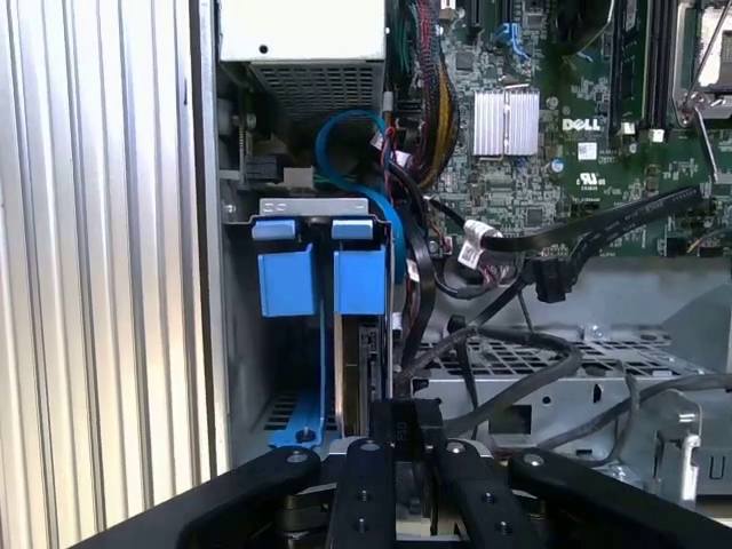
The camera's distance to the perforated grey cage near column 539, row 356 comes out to 11.4 inches.
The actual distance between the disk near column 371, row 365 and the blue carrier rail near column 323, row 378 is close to 1.6 inches.
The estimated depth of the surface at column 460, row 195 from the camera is 12.4 inches.
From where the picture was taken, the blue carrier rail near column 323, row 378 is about 8.9 inches away.
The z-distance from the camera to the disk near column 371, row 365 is 7.7 inches.
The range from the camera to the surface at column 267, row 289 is 7.3 inches.
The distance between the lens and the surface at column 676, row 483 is 7.7 inches.
